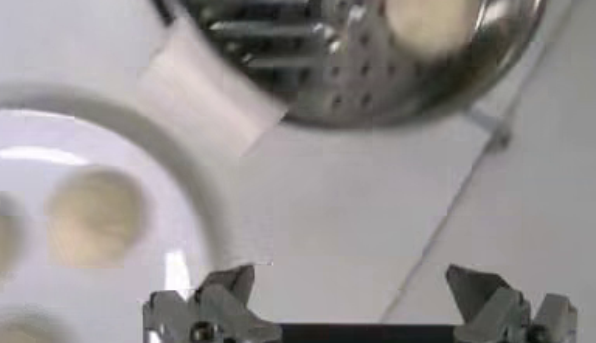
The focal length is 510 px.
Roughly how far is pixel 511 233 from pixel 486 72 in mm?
313

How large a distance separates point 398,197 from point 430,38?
0.222m

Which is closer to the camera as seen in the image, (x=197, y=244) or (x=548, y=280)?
(x=197, y=244)

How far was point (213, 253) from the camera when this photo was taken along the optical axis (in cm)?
50.6

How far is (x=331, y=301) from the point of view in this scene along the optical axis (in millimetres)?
547

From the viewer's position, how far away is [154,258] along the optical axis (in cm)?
49.1

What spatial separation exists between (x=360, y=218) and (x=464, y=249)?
136 millimetres

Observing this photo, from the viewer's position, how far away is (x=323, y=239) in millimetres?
541

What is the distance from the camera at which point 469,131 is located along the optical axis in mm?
579

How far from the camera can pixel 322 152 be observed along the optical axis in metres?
0.533

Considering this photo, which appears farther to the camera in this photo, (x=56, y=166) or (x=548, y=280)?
(x=548, y=280)

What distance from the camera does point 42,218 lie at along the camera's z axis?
463 millimetres

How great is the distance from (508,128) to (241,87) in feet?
1.299

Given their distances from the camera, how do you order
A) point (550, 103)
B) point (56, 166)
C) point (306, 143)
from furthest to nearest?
point (550, 103), point (306, 143), point (56, 166)

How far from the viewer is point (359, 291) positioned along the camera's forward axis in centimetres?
55.4

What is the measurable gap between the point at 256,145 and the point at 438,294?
0.888 feet

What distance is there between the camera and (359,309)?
557 mm

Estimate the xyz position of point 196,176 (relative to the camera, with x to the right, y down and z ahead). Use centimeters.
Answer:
(-9.7, 0.4, 49.6)

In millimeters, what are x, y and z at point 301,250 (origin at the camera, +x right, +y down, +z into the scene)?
(5, 82, 535)

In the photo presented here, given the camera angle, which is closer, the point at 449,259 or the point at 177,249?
the point at 177,249

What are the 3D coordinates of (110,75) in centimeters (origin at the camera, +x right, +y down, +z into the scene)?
(-17.1, -8.8, 47.4)

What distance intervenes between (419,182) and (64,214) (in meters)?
0.360

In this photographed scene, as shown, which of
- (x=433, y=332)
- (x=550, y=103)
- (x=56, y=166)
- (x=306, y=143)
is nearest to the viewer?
(x=433, y=332)
